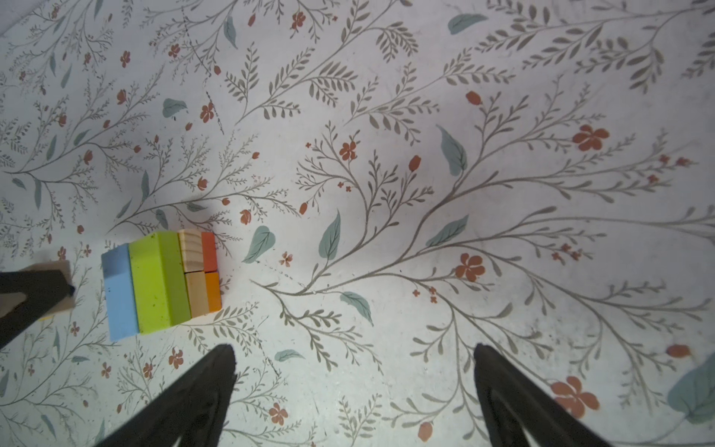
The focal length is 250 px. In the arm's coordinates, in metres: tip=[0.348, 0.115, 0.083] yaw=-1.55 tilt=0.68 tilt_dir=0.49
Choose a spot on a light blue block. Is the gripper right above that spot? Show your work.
Light blue block: pixel (118, 294)
Spot straight below the gripper: (389, 317)
Gap right in the picture ~ -0.184 m
Gap up in the picture ~ 0.011 m
Picture right, in the arm's axes = (cos(yaw), sin(yaw)) = (cos(-1.55), sin(-1.55)) = (0.021, -1.000)
Picture up, in the arm's axes = (-sin(yaw), cos(yaw)) = (1.000, 0.021)
Move = gap right * picture right + gap up * picture up = -0.184 * (0.021, -1.000) + 0.011 * (1.000, 0.021) = (0.007, 0.184) m
Target = tip + move = (0.348, 0.115) + (0.007, 0.184) = (0.355, 0.299) m
Length of the move = sqrt(0.007**2 + 0.184**2) = 0.184 m
Lined up (within 0.02 m)? 0.184 >= 0.02, so no
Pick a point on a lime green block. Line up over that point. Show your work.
Lime green block: pixel (154, 282)
Spot straight below the gripper: (389, 317)
Gap right in the picture ~ -0.148 m
Gap up in the picture ~ 0.019 m
Picture right, in the arm's axes = (cos(yaw), sin(yaw)) = (cos(-1.55), sin(-1.55)) = (0.021, -1.000)
Picture up, in the arm's axes = (-sin(yaw), cos(yaw)) = (1.000, 0.021)
Move = gap right * picture right + gap up * picture up = -0.148 * (0.021, -1.000) + 0.019 * (1.000, 0.021) = (0.016, 0.148) m
Target = tip + move = (0.348, 0.115) + (0.016, 0.148) = (0.364, 0.263) m
Length of the move = sqrt(0.016**2 + 0.148**2) = 0.149 m
Lined up to begin with (within 0.02 m)? 0.149 >= 0.02, so no
